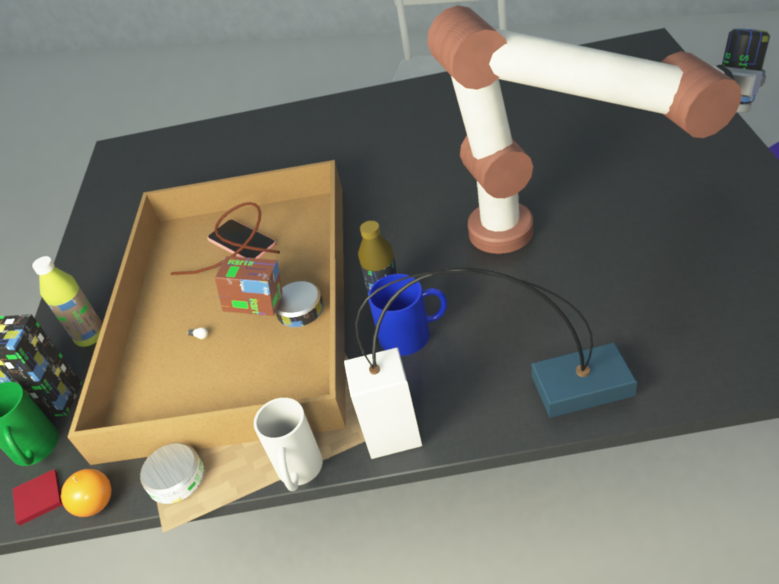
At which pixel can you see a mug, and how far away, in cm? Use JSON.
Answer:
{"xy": [290, 446], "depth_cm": 97.5}

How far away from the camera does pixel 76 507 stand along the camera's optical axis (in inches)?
40.17

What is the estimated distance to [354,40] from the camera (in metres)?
4.13

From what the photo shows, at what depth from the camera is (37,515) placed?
107.0cm

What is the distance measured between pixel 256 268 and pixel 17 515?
50.8cm

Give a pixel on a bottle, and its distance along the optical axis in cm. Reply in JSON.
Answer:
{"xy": [68, 303], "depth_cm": 124.4}

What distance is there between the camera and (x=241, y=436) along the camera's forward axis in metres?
1.09

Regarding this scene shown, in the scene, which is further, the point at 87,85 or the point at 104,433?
the point at 87,85

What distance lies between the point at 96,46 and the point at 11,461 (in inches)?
161.93

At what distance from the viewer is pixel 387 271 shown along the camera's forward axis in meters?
1.19

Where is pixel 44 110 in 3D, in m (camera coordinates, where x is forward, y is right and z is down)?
(4.139, -1.951, -1.026)

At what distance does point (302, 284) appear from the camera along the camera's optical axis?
128.1cm

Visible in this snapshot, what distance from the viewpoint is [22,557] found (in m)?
2.12

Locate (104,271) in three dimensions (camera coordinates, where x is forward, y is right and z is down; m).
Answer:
(1.461, -0.569, -0.042)

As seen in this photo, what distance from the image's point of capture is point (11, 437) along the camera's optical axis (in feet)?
3.50

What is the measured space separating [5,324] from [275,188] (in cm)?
58.3

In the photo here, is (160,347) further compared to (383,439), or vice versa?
(160,347)

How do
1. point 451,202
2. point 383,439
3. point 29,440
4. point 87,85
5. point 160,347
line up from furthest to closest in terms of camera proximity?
point 87,85
point 451,202
point 160,347
point 29,440
point 383,439

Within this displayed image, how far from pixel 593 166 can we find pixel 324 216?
542 mm
